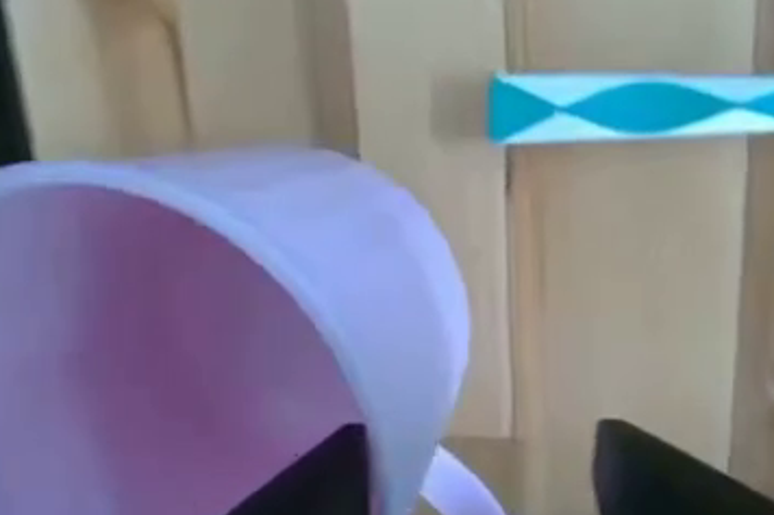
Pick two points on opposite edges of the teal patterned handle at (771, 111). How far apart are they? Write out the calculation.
True size ≈ 1.1 cm
Edge pixels: (771, 77), (771, 133)
Size in the image = 133 - 77 = 56 px
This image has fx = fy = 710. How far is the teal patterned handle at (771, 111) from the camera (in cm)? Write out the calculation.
Depth = focal length * true size / size in the image = 710 * 1.1 / 56 = 13.9 cm
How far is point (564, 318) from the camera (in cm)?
17.3
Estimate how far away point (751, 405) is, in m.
0.168
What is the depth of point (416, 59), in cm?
16.4
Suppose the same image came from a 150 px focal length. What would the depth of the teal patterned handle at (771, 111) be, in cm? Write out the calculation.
Depth = focal length * true size / size in the image = 150 * 1.1 / 56 = 2.9 cm
